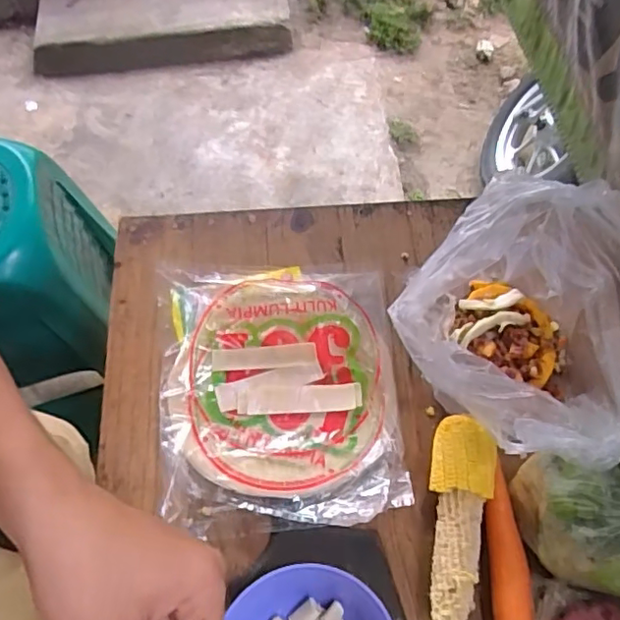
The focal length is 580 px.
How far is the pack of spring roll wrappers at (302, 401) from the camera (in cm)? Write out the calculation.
Endpoints: (290, 267), (290, 523)
Real size: about 25.4 cm
Size in pixels = 523 - 267 = 256 px
Distance = focal length * real size / size in pixels = 580 * 25.4 / 256 = 57.5 cm
